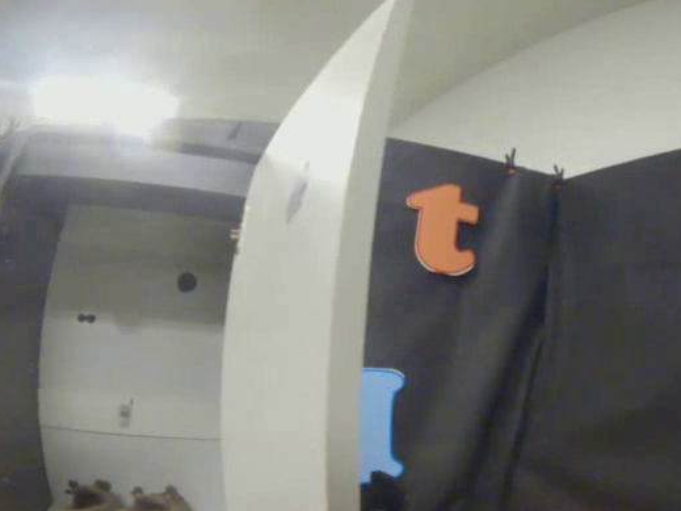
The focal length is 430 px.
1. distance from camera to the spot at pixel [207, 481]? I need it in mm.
Close to 665 mm.
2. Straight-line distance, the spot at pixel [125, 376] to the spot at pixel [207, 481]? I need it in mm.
I'd say 263 mm.
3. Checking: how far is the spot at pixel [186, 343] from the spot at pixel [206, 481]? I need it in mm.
Roughly 287 mm.
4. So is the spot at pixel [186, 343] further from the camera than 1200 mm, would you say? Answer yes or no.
no
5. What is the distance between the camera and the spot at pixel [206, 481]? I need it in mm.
664 mm, roughly.
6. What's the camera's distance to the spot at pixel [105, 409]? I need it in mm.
I'd estimate 651 mm.
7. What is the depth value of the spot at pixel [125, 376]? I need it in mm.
Roughly 687 mm.
